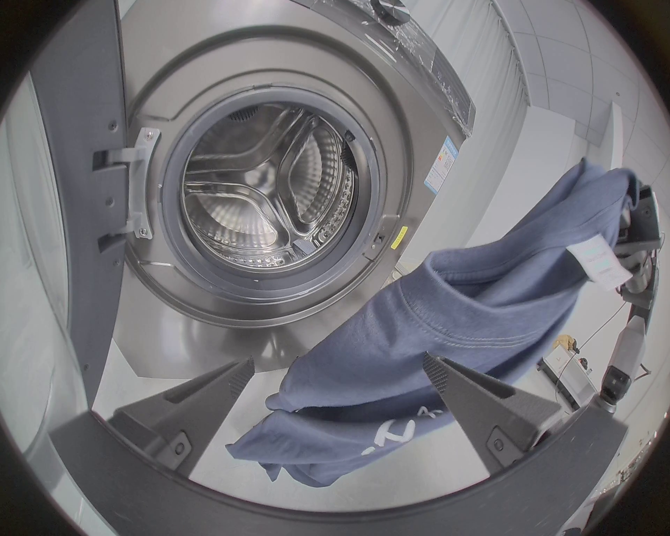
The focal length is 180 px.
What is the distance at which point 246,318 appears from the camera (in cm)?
30.9

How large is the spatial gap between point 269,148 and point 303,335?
47.1 cm

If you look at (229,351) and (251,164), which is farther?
(251,164)

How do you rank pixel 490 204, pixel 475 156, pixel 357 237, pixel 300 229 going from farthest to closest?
pixel 490 204
pixel 475 156
pixel 300 229
pixel 357 237

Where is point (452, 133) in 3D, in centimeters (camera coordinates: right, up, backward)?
(22.8, 26.0, -26.1)

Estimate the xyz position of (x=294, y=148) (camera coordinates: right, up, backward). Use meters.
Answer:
(-0.106, 0.314, -0.422)

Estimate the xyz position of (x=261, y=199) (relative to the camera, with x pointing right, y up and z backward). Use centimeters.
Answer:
(-20.5, 19.1, -47.0)

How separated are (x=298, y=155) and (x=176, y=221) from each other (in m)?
0.378

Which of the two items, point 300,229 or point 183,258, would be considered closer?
point 183,258

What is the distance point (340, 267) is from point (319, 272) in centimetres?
4.3

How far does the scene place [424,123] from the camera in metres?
0.229

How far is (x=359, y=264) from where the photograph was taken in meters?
0.368

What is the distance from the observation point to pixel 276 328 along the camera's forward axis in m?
0.357

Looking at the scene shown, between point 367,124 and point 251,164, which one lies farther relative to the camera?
point 251,164

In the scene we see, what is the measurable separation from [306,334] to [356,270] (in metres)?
0.197

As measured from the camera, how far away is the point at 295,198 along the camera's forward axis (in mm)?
523

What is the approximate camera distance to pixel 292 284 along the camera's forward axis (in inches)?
13.05

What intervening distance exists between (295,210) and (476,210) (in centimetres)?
202.9

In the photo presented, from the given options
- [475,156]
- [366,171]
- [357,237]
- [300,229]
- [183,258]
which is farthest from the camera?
[475,156]

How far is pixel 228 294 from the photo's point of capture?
0.862 ft

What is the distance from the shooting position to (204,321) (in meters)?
0.259

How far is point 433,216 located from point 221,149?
4.783 feet

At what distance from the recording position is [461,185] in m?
1.261
